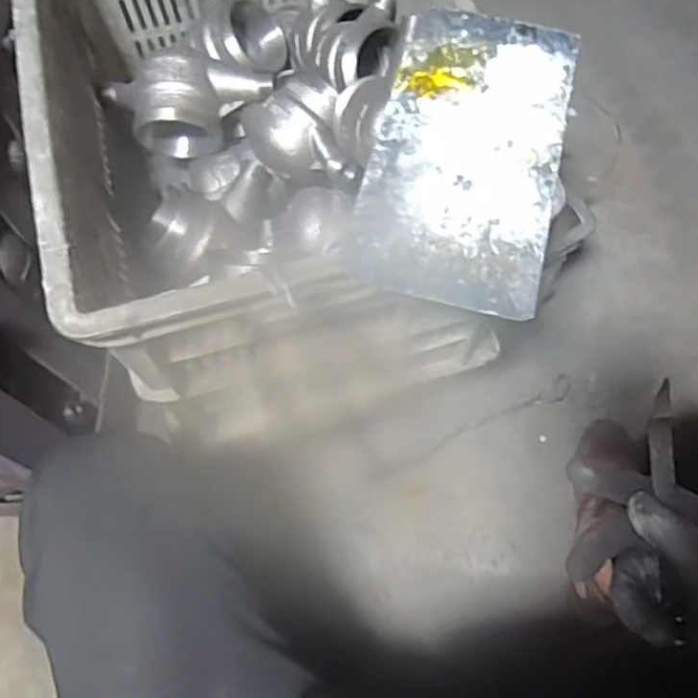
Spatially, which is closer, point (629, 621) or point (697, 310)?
point (629, 621)

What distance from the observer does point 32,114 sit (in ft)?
1.49

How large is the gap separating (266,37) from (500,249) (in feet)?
1.34

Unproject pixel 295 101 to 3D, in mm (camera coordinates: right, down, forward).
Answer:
(-44, -210, 575)

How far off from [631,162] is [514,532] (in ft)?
1.91

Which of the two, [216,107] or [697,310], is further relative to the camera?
[697,310]

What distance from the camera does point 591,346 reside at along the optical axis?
917 millimetres

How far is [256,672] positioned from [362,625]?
378 millimetres

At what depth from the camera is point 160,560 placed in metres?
0.44

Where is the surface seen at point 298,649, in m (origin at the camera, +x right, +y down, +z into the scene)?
(-0.051, 0.313, 0.773)

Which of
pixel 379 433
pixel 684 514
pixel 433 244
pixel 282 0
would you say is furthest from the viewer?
pixel 379 433

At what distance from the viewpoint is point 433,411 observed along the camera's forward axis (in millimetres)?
878

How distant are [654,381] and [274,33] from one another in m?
0.62

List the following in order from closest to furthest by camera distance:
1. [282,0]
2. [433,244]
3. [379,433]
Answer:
[433,244]
[282,0]
[379,433]

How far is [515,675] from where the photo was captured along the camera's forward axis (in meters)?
0.79

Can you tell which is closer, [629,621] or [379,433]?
[629,621]

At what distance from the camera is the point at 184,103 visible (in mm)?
597

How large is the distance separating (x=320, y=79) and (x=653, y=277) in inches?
22.74

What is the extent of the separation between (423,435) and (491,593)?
0.631ft

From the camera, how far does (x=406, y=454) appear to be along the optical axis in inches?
34.02

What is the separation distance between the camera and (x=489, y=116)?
1.458ft

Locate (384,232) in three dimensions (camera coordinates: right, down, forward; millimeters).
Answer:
(22, -71, 412)

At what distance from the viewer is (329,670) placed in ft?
2.56
